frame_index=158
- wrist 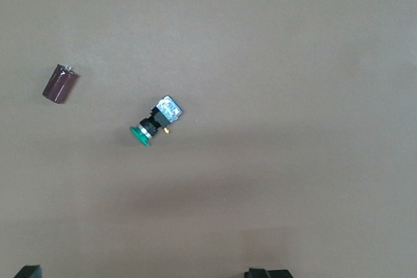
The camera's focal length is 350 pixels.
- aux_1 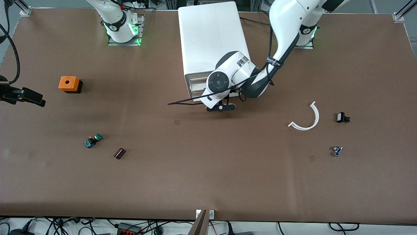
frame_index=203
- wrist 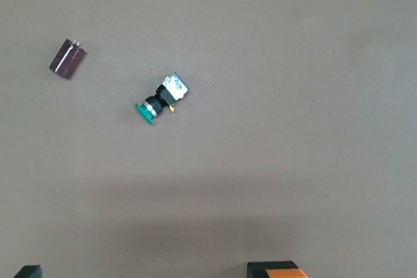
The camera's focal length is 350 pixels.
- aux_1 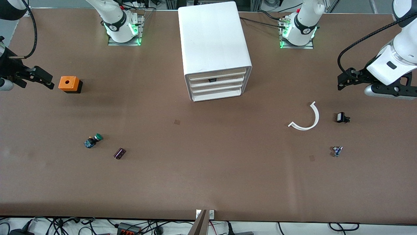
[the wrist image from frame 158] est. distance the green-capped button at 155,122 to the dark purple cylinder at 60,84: 148mm
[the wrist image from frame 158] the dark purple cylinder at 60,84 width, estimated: 34mm
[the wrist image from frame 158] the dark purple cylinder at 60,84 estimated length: 54mm
